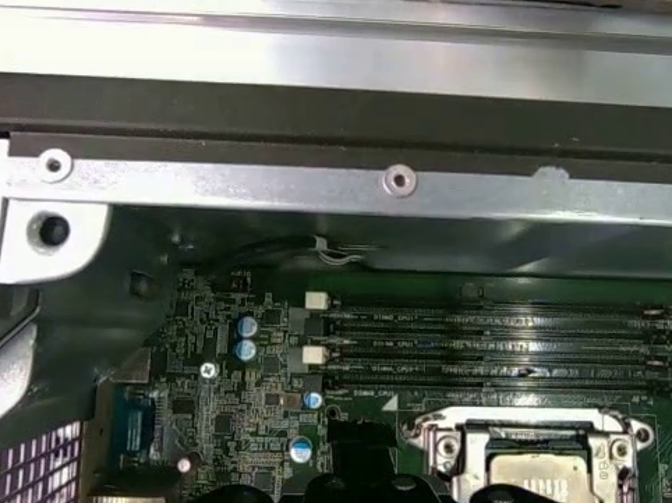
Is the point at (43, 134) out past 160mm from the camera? Nope.
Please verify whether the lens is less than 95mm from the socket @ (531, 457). Nope.
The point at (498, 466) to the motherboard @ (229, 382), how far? Approx. 111mm.
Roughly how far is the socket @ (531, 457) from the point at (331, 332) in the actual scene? Approx. 93mm.
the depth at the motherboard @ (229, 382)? Approx. 223mm.
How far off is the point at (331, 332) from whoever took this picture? Approx. 224mm.
